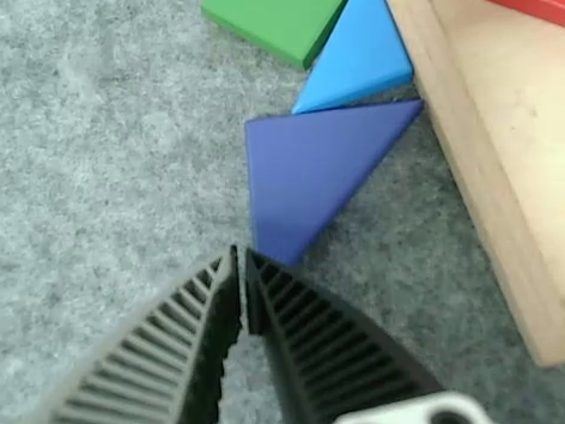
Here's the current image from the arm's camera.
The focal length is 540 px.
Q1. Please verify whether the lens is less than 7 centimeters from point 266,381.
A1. No

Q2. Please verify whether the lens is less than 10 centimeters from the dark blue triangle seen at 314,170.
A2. No

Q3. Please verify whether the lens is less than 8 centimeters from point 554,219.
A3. No

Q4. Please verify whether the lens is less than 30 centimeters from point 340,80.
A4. Yes

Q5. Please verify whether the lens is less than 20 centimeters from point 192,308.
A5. Yes

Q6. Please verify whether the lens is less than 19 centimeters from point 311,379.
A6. Yes

